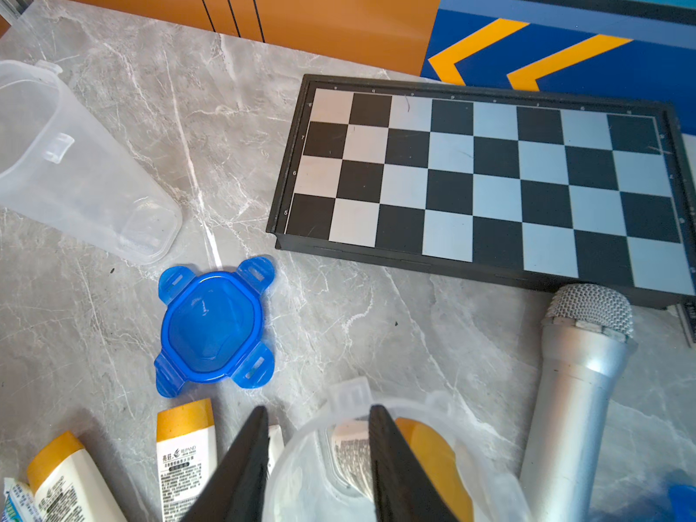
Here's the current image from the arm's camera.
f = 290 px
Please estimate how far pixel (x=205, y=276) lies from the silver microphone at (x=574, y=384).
11.0 inches
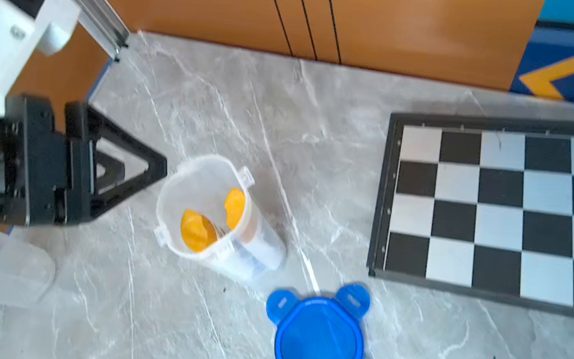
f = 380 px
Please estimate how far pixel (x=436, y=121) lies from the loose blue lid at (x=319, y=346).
9.3 inches
